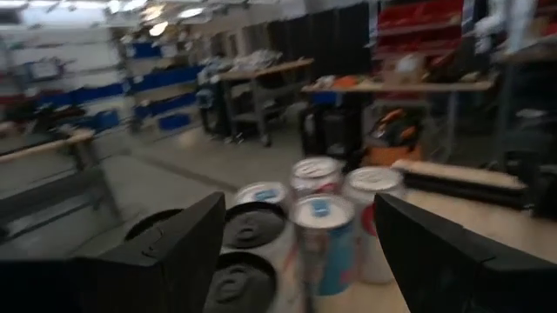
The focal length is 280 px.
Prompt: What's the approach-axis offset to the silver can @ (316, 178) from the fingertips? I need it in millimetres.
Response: About 199 mm, forward only.

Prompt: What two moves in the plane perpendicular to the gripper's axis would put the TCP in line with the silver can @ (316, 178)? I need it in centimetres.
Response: Move the gripper 3.0 cm to the right and 7.5 cm down.

